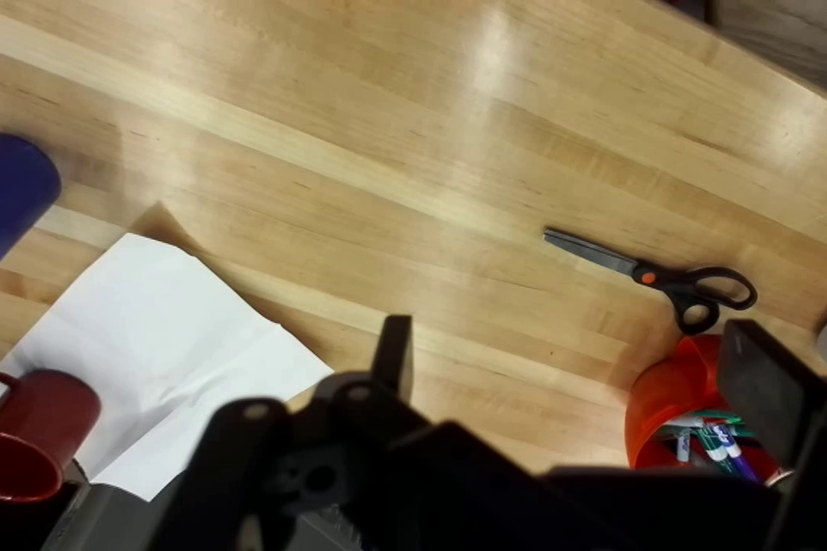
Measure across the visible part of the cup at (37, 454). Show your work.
Physical span ≈ 11.3 cm
Edge pixels: (37, 370), (37, 500)
Apparent span = 500 - 370 = 130 px
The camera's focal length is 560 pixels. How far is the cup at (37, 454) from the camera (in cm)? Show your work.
Depth = focal length · physical span / apparent span = 560 · 11.3 / 130 = 48.7 cm
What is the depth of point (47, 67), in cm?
37.7
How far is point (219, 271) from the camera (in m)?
0.47
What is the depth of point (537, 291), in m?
0.49
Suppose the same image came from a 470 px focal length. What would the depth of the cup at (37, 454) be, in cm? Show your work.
Depth = focal length · physical span / apparent span = 470 · 11.3 / 130 = 40.9 cm
